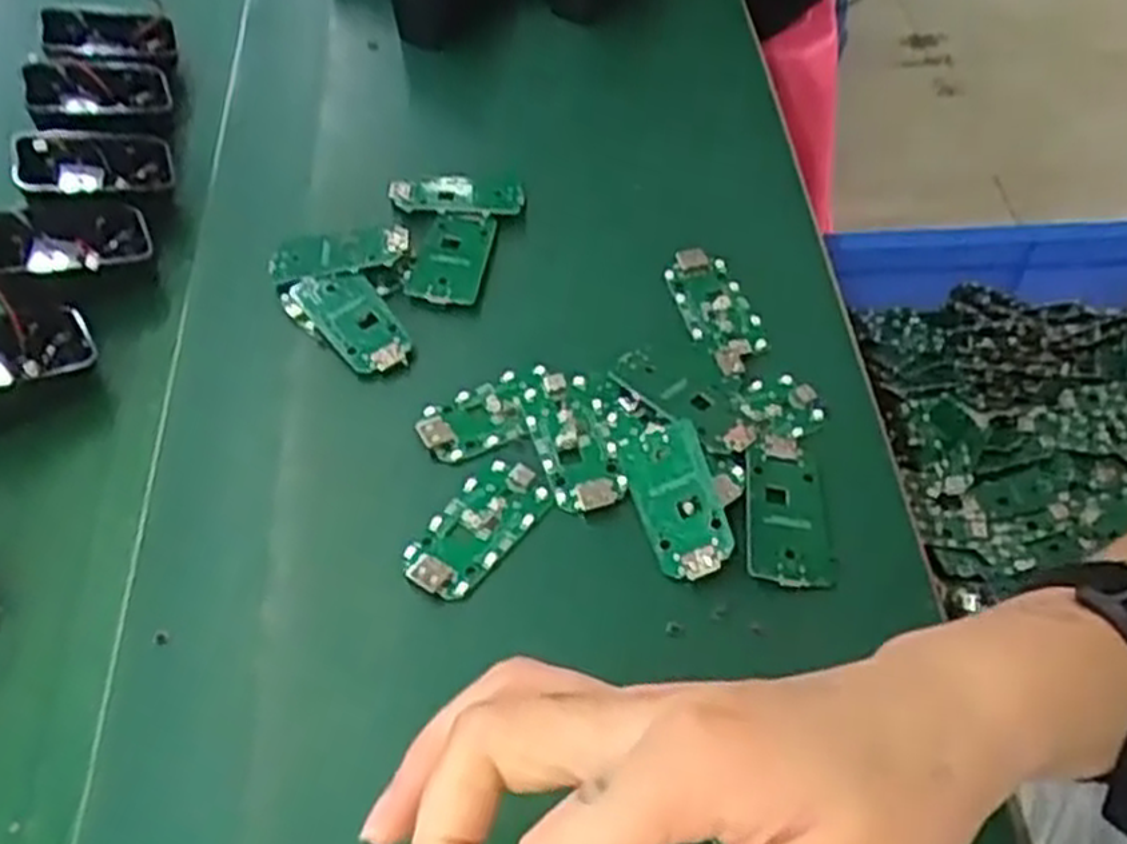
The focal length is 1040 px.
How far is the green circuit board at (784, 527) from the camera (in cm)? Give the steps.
Endpoints: (789, 460), (790, 588)
True size ≈ 4.9 cm
Size in the image = √((790 − 789)² + (588 − 460)²) = 128 px
Depth = focal length × true size / size in the image = 1040 × 4.9 / 128 = 39.8 cm
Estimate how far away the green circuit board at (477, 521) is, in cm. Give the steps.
Endpoints: (533, 468), (418, 588)
True size ≈ 6.3 cm
Size in the image = √((533 − 418)² + (588 − 468)²) = 166 px
Depth = focal length × true size / size in the image = 1040 × 6.3 / 166 = 39.5 cm
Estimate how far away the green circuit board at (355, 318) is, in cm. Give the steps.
Endpoints: (304, 278), (407, 365)
True size ≈ 5.9 cm
Size in the image = √((407 − 304)² + (365 − 278)²) = 135 px
Depth = focal length × true size / size in the image = 1040 × 5.9 / 135 = 45.5 cm
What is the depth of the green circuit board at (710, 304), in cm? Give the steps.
Endpoints: (674, 255), (744, 367)
True size ≈ 5.9 cm
Size in the image = √((744 − 674)² + (367 − 255)²) = 132 px
Depth = focal length × true size / size in the image = 1040 × 5.9 / 132 = 46.5 cm
